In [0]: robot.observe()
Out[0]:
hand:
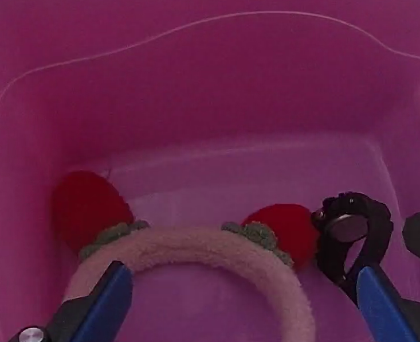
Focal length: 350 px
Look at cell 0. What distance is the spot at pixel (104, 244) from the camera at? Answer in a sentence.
Measured from the camera, the spot at pixel (104, 244) is 22.3 cm away.

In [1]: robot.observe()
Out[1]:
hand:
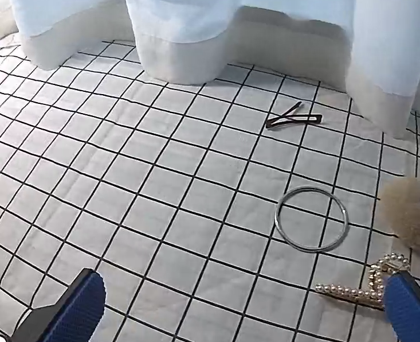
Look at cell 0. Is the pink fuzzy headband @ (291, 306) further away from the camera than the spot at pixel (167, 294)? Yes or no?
No.

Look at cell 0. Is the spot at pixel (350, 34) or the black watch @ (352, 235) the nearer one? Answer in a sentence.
Checking the spot at pixel (350, 34) against the black watch @ (352, 235), the one with less depth is the spot at pixel (350, 34).

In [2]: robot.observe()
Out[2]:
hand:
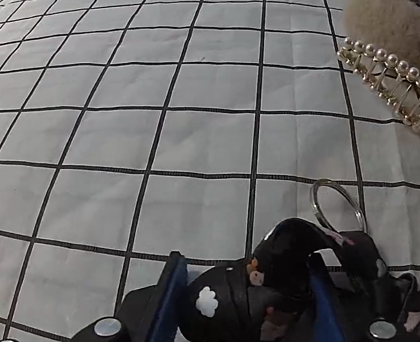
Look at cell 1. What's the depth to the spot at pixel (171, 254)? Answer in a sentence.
Looking through the camera, the spot at pixel (171, 254) is about 31.8 cm away.

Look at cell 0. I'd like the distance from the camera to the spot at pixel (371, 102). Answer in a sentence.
Measured from the camera, the spot at pixel (371, 102) is 26.5 cm away.

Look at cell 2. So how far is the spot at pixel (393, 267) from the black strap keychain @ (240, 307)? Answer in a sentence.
Going straight from the spot at pixel (393, 267) to the black strap keychain @ (240, 307) covers 6.7 cm.

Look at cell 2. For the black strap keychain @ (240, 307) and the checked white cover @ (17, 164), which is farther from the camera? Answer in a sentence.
Of the two, the black strap keychain @ (240, 307) and the checked white cover @ (17, 164), the farther is the checked white cover.

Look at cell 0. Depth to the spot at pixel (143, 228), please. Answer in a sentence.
The distance from the camera to the spot at pixel (143, 228) comes out to 23.8 cm.

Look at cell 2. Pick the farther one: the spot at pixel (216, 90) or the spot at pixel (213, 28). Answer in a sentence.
Of the spot at pixel (216, 90) and the spot at pixel (213, 28), the one with the larger depth is the spot at pixel (213, 28).

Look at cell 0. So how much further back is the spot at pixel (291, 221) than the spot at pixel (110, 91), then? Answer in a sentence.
Measured from the camera, the spot at pixel (291, 221) sits behind the spot at pixel (110, 91) by 5.8 cm.

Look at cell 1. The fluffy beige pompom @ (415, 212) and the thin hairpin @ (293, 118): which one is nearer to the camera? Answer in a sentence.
Between the fluffy beige pompom @ (415, 212) and the thin hairpin @ (293, 118), the one more in the foreground is the fluffy beige pompom.

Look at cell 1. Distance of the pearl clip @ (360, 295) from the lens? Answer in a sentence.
From the look of it, the pearl clip @ (360, 295) is 26.8 cm from the camera.

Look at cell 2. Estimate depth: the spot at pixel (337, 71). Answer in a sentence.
In camera coordinates, the spot at pixel (337, 71) has a depth of 18.8 cm.

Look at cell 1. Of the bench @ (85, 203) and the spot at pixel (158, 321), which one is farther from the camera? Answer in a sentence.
When the spot at pixel (158, 321) and the bench @ (85, 203) are compared by camera distance, the farther is the bench @ (85, 203).

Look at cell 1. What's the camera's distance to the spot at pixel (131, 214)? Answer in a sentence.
The range from the camera to the spot at pixel (131, 214) is 34.6 cm.

